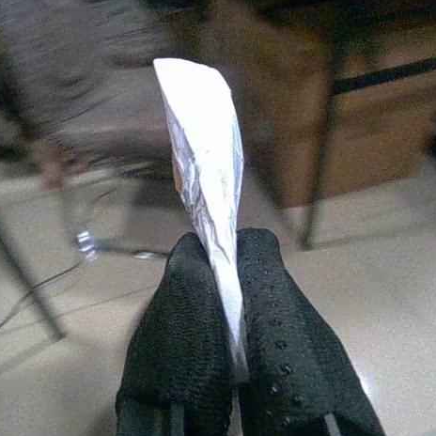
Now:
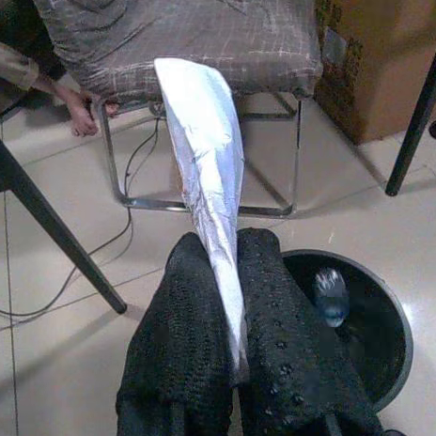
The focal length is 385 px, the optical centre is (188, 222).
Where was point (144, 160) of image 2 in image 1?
[99, 211]
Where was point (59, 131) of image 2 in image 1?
[29, 182]
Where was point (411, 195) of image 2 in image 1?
[322, 252]
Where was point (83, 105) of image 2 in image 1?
[53, 162]
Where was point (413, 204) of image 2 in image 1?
[322, 259]
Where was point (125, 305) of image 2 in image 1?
[62, 333]
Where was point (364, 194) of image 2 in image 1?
[282, 249]
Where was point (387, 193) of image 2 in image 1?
[304, 247]
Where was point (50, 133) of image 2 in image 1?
[20, 184]
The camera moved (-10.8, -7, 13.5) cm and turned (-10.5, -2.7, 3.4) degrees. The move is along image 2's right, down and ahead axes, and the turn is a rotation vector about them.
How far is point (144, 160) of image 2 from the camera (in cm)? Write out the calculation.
In image 1: (99, 211)
Lens distortion: small
Without the rotation = (99, 211) rotated by (10.5, 2.7, -3.4) degrees = (114, 145)
Disparity in x = 114 − 144 = -30 px
Pixels from centre = 114 − 188 = -74 px
Depth = (focal length × move right − pixels from centre × move ahead) ÷ disparity = (385 × (-10.8) − (-74) × 13.5) ÷ (-30) = (-4158 − (-999)) ÷ (-30) = -3159 ÷ (-30) = 105.3 cm
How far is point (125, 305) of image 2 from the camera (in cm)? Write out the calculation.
In image 1: (62, 333)
Lens distortion: small
Without the rotation = (62, 333) rotated by (10.5, 2.7, -3.4) degrees = (90, 265)
Disparity in y = 265 − 305 = -40 px
Pixels from centre = 265 − 222 = 43 px
Depth = (focal length × move down − pixels from centre × move ahead) ÷ disparity = (385 × (-7) − 43 × 13.5) ÷ (-40) = (-2695 − 580.5) ÷ (-40) = -3275.5 ÷ (-40) = 81.9 cm
